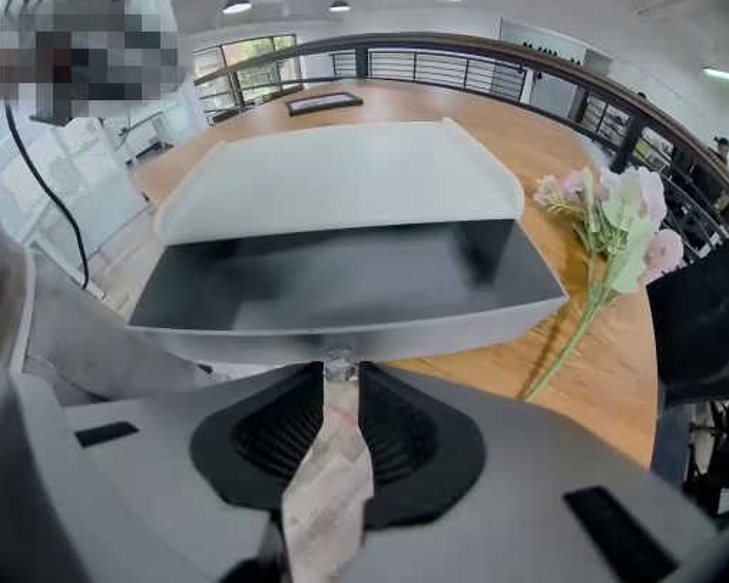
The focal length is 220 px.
State how much farther from the camera point (x=370, y=284) is than the small silver knob @ (x=340, y=367). Answer: 4.8 cm
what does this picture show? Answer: a gripper is up against the front of an open drawer-like box on a wooden table, with some flowers lying beside it.
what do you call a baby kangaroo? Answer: a joey
I need to know which of point (x=443, y=348) and point (x=378, y=268) is farther from the camera. Answer: point (x=378, y=268)
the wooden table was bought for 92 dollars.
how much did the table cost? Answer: 92 dollars
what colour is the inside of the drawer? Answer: it's dark grey.
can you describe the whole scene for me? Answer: a wide-angle view looks over a gripper with black ridged fingers towards a pale box with an open, empty drawer on a wooden table. a stem of pale pink flowers lies on the right and a dark-framed flat object sits near the back. behind the table there's a dark railing, windows and ceiling lights.
Which is further off, point (x=294, y=308) or point (x=434, y=194)? Answer: point (x=294, y=308)
